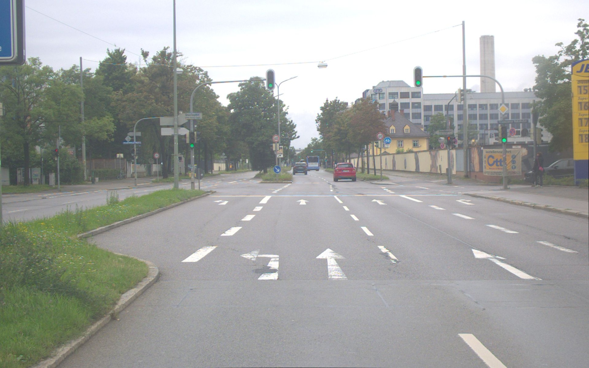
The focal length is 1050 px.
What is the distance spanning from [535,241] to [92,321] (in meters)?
13.2

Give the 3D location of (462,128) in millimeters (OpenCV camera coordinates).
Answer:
(11413, -3494, 70761)

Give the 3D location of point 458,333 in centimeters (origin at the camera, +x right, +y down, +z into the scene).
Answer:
(151, 139, 957)

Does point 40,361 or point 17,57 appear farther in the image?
point 17,57

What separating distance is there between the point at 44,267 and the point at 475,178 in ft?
216

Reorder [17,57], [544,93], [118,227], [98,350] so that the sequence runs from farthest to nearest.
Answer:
[544,93] > [118,227] > [17,57] > [98,350]

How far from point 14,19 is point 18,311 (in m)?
4.32

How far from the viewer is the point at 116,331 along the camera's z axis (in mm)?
9550

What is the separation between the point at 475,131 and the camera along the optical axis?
76.3 metres

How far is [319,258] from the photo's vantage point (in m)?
16.9

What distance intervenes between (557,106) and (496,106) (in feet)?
12.6

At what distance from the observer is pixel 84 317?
30.0 ft

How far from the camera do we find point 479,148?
76229 mm

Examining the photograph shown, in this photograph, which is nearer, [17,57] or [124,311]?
[124,311]

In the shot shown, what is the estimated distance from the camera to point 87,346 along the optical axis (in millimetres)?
8520

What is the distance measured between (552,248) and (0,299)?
1219cm

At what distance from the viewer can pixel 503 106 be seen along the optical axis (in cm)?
5207

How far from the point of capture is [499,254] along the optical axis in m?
17.8

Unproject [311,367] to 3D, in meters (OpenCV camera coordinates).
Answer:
(0.14, 1.42, 8.06)

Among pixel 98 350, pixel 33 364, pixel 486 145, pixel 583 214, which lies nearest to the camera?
pixel 33 364

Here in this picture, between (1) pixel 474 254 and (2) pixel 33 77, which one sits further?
(1) pixel 474 254

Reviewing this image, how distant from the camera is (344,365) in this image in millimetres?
8034

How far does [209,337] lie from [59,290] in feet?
4.76
